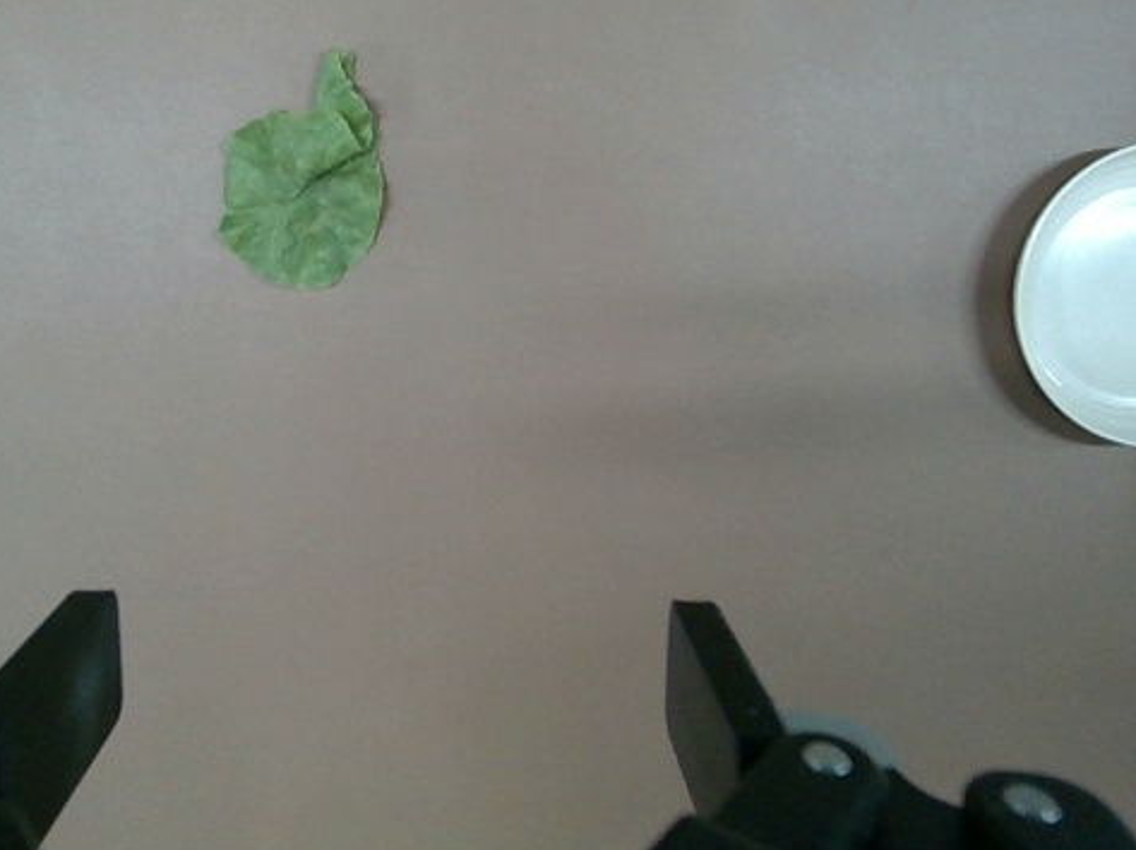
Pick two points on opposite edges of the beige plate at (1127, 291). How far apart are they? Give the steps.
Actual span ≈ 18.7 cm
Edges: (1113, 152), (1113, 443)
Apparent span = 443 - 152 = 291 px
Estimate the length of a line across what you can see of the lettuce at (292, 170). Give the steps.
Actual span ≈ 10.0 cm
Edges: (224, 170), (383, 170)
Apparent span = 383 - 224 = 159 px
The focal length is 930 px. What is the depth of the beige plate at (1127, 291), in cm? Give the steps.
Depth = focal length · actual span / apparent span = 930 · 18.7 / 291 = 59.8 cm
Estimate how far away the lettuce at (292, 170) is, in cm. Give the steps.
Depth = focal length · actual span / apparent span = 930 · 10.0 / 159 = 58.5 cm
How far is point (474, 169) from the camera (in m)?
0.599
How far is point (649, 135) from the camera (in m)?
0.599
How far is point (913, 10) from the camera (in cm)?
59.7
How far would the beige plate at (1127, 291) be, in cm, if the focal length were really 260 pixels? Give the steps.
Depth = focal length · actual span / apparent span = 260 · 18.7 / 291 = 16.7 cm
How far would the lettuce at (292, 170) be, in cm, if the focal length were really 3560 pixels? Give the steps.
Depth = focal length · actual span / apparent span = 3560 · 10.0 / 159 = 223.9 cm
